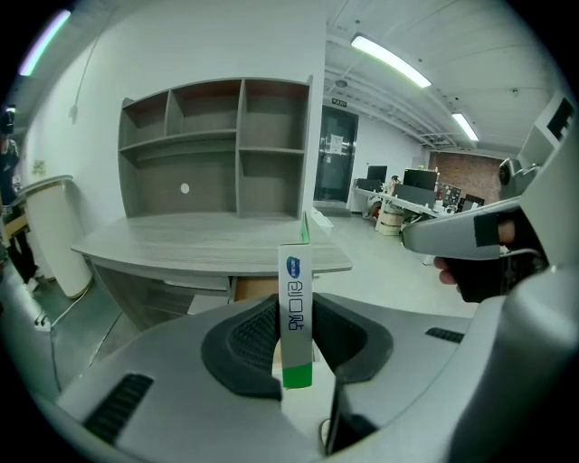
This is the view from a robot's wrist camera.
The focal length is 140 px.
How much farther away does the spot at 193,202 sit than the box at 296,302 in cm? 46.3 centimetres
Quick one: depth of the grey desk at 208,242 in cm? 32.4 centimetres
